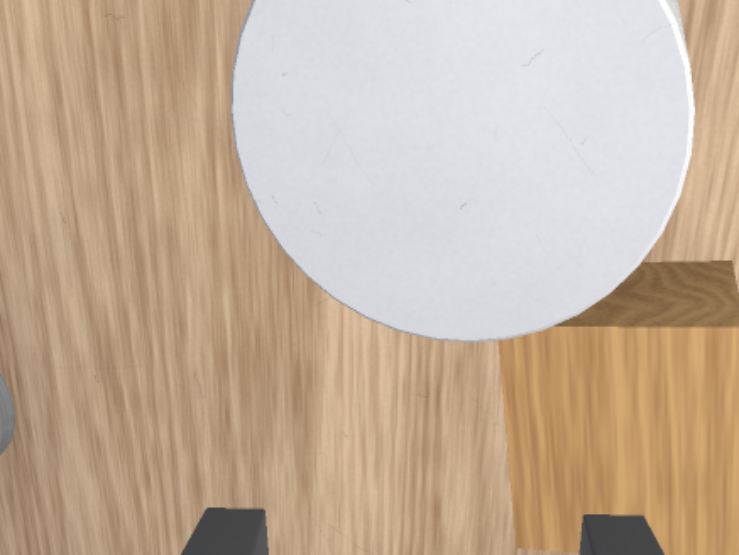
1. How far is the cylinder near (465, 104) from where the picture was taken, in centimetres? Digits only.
10.9
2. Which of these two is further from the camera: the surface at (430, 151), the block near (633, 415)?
block near (633, 415)
